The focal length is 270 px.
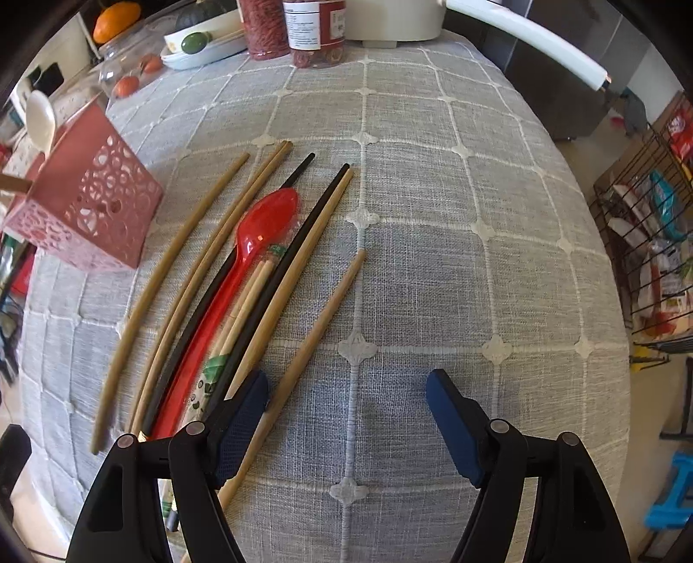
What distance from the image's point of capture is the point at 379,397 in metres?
0.12

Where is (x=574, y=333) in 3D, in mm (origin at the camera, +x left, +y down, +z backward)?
(-140, 18, -120)

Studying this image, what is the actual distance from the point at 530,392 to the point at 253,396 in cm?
13.7

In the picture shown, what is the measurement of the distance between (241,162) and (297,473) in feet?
0.62

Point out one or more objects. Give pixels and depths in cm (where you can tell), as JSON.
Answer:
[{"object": "pink basket", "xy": [85, 208]}, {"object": "lone wooden chopstick", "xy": [320, 329], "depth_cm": 12.5}]

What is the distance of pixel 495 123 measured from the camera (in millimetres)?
167

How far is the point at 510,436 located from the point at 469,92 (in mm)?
282

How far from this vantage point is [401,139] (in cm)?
15.8

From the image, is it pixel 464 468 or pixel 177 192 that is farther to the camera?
pixel 177 192

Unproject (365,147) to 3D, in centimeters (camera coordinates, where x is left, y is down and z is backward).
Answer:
(-1.2, -10.5, -15.6)

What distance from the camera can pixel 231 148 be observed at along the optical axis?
0.520 feet

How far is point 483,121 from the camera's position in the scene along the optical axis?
16.7 centimetres

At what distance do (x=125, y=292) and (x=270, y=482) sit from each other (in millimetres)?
147

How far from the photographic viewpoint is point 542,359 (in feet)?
0.39

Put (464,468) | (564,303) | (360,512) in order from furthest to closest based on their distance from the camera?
(564,303)
(360,512)
(464,468)

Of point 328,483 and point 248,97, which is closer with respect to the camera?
point 328,483

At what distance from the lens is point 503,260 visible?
5.29 inches

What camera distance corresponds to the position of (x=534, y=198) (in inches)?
5.78
